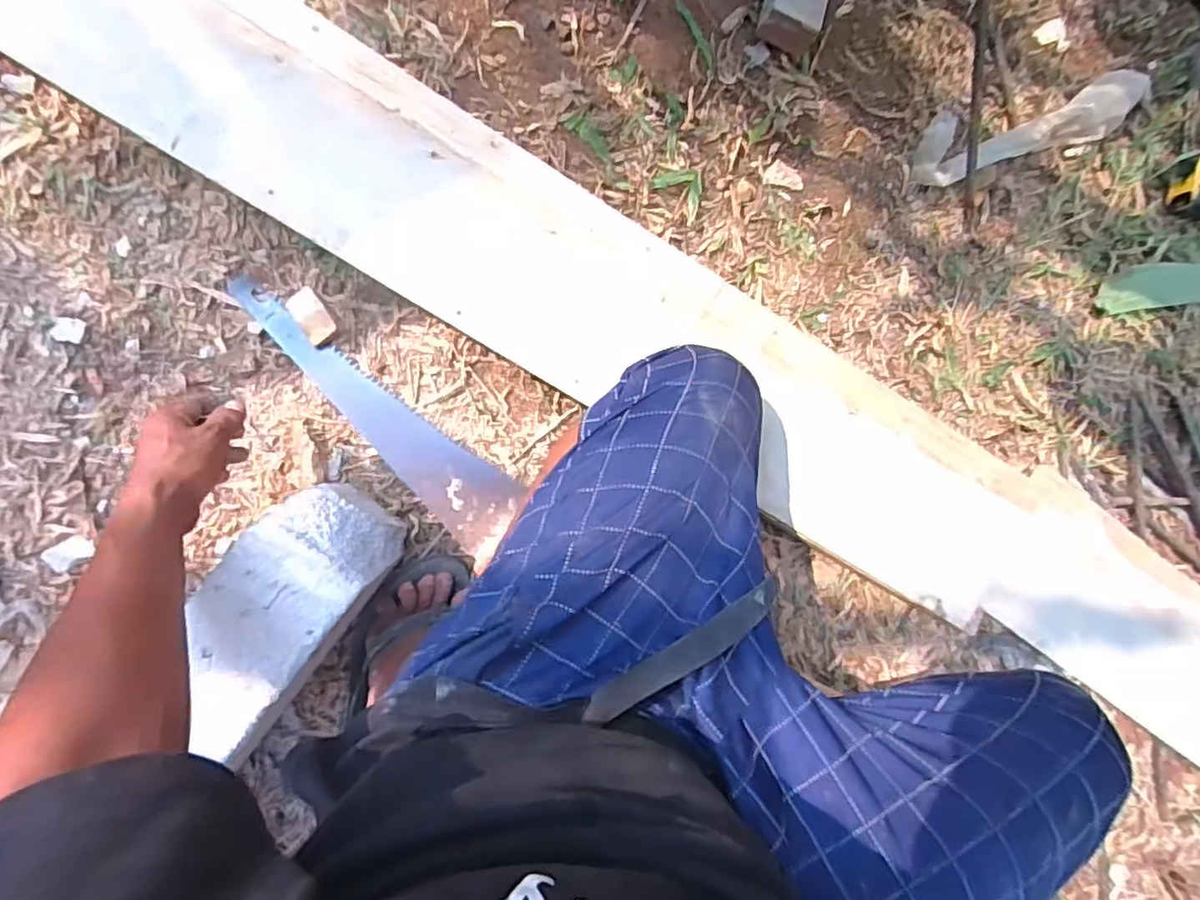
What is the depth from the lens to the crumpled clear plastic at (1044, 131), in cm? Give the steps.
Edges: (912, 158), (1150, 84)
Real span across the view ≈ 33.1 cm
Apparent span = √((1150 − 912)² + (158 − 84)²) = 249 px
Focal length ≈ 610 px
Depth = focal length × real span / apparent span = 610 × 33.1 / 249 = 81.1 cm
